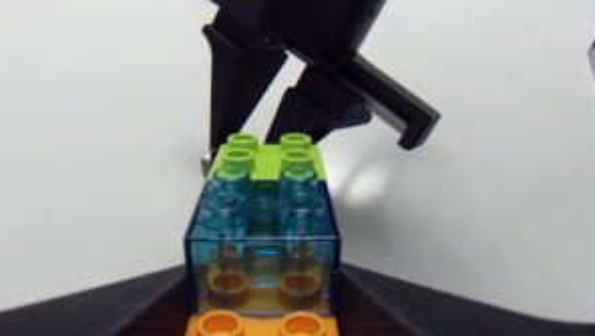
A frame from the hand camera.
please estimate depth for the spot at <298, 206>
(in mm) 109 mm
please estimate depth for the spot at <553, 53>
(in mm) 388 mm
please estimate depth for the spot at <537, 230>
(in mm) 280 mm
please estimate depth for the spot at <358, 95>
(in mm) 213 mm
please estimate depth for the spot at <51, 198>
(in mm) 288 mm
